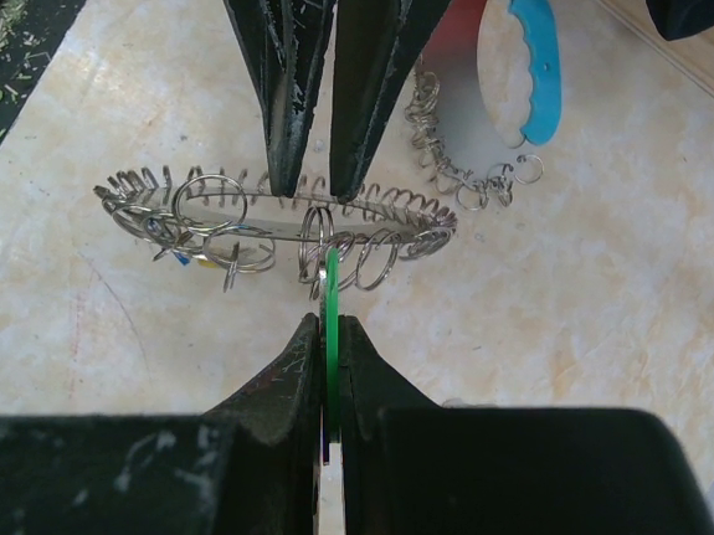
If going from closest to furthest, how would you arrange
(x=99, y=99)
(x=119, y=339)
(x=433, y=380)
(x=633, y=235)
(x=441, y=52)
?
(x=99, y=99) → (x=119, y=339) → (x=441, y=52) → (x=433, y=380) → (x=633, y=235)

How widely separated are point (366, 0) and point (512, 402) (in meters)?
0.373

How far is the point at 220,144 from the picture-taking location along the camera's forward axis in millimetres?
318

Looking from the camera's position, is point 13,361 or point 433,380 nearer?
point 13,361

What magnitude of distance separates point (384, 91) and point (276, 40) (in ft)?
0.100

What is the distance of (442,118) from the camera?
0.359 metres

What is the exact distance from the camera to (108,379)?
0.320 m

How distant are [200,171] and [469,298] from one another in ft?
0.742

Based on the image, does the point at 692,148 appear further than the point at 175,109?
Yes

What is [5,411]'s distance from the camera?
1.002ft

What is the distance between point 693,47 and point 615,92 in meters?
0.064

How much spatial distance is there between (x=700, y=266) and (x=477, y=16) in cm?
32.1

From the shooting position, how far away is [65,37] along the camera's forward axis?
282 millimetres

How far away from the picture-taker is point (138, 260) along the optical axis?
314mm

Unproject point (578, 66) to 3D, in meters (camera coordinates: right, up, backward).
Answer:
(0.178, 0.162, -0.390)

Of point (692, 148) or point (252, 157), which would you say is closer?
point (252, 157)

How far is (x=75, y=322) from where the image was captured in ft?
1.012

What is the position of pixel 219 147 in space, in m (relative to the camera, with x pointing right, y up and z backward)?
(-0.091, 0.080, -0.318)

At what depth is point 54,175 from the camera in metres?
0.292

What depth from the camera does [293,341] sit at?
0.387ft

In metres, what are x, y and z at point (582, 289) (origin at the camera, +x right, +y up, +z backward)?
(0.197, -0.019, -0.427)

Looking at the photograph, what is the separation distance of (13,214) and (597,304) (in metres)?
0.452

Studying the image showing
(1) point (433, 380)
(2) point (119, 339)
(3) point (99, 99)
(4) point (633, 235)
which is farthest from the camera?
(4) point (633, 235)
